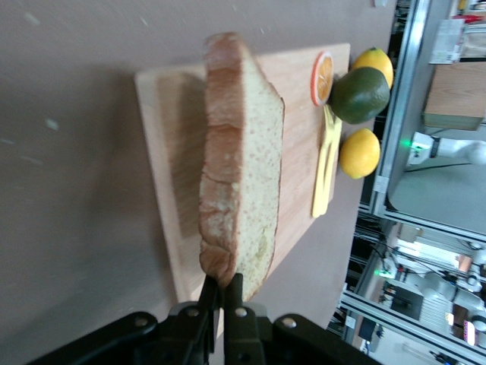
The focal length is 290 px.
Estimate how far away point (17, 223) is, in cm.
13.1
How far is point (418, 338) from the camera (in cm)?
82.4
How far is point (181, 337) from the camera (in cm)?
10.0
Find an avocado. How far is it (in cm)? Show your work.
Position in the image: (360, 94)
Endpoints: (334, 111), (385, 79)
Size in pixels = √((385 - 334)² + (111 - 79)²) = 60 px
Physical size ≈ 6.7 cm
Distance from the camera = focal length × physical size / size in pixels = 290 × 6.7 / 60 = 32.4 cm
